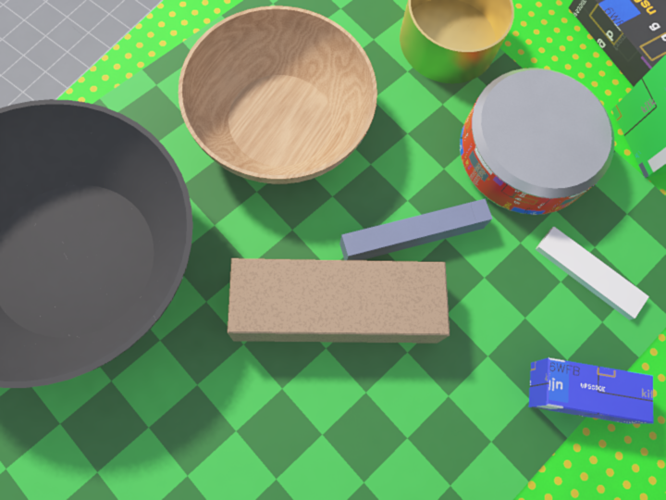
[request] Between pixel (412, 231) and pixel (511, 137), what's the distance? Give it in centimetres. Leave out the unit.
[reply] 8
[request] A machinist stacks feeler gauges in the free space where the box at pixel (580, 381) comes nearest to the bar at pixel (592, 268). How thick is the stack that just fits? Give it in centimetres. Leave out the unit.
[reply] 3
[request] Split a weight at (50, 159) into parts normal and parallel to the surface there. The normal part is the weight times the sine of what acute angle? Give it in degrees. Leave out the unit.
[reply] 37
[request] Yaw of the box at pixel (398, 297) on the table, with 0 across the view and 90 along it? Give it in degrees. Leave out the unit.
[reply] 0
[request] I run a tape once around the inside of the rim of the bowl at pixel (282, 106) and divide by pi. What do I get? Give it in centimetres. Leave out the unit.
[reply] 11
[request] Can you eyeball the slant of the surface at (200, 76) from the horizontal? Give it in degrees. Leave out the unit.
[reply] 63
